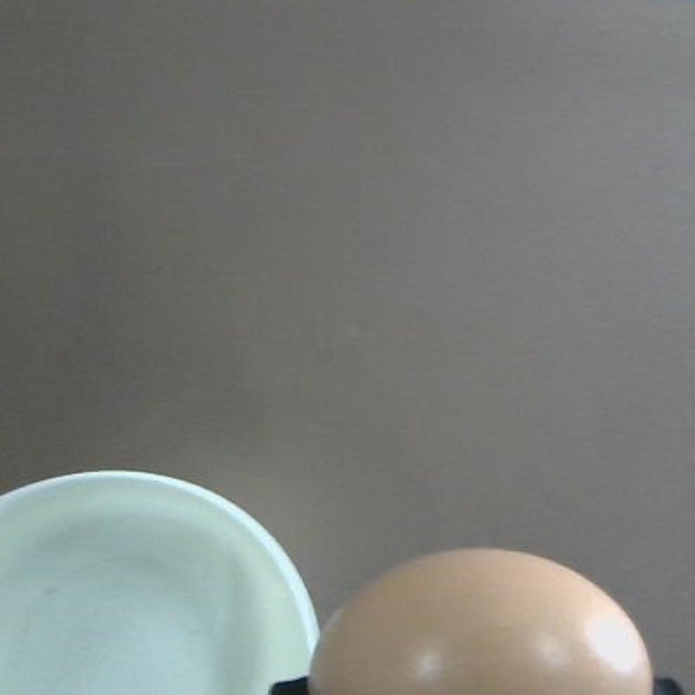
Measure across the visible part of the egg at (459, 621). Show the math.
Actual size ≈ 5.6 cm
Edges: (329, 621), (631, 621)
Size in pixels = 631 - 329 = 302 px
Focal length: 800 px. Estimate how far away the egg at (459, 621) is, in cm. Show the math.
Distance = focal length · actual size / size in pixels = 800 · 5.6 / 302 = 14.8 cm
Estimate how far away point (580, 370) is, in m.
0.29
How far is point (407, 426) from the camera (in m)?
0.28
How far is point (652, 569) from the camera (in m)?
0.29
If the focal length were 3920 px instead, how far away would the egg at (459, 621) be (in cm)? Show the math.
Distance = focal length · actual size / size in pixels = 3920 · 5.6 / 302 = 72.7 cm
